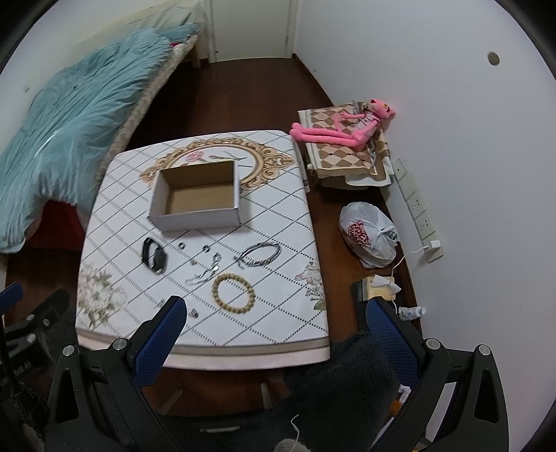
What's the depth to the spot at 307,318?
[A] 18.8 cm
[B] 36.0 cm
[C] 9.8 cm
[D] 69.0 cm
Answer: [B] 36.0 cm
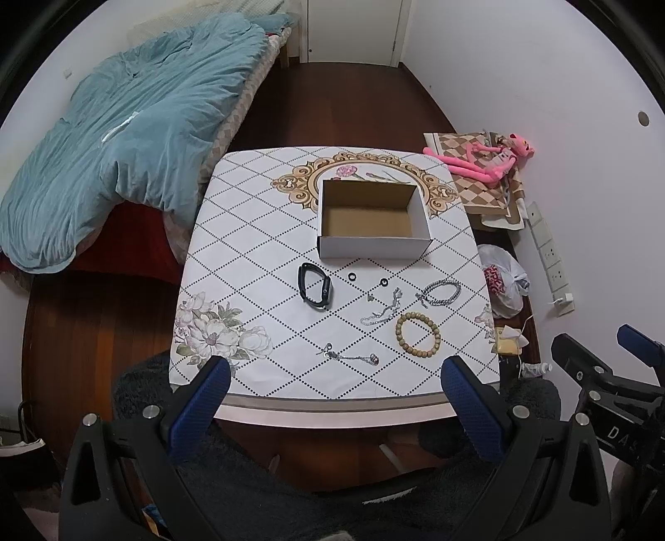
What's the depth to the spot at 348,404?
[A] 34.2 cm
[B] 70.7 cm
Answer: [A] 34.2 cm
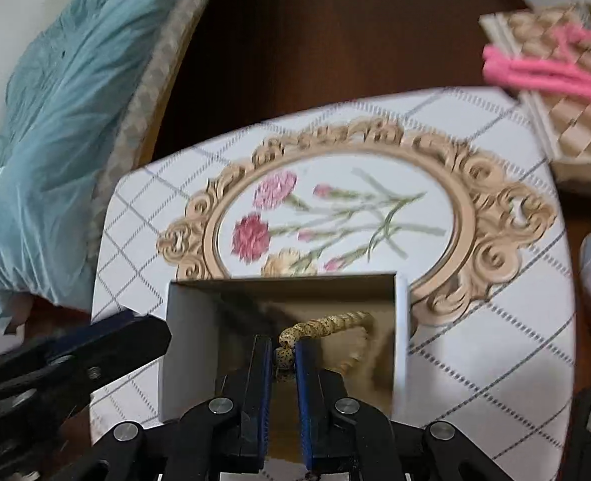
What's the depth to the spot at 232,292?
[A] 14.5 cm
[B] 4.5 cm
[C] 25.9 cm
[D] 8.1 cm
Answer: [C] 25.9 cm
